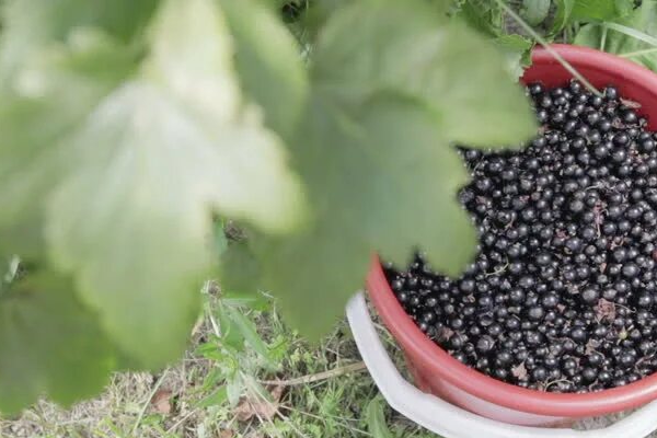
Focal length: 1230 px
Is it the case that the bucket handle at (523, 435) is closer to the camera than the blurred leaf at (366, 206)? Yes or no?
No.
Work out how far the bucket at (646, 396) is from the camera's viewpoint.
Roughly 751 millimetres.
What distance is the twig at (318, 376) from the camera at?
Roughly 892 millimetres.
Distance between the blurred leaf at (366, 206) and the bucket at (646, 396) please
Roughly 325 millimetres.
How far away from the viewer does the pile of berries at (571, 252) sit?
Roughly 798 millimetres.
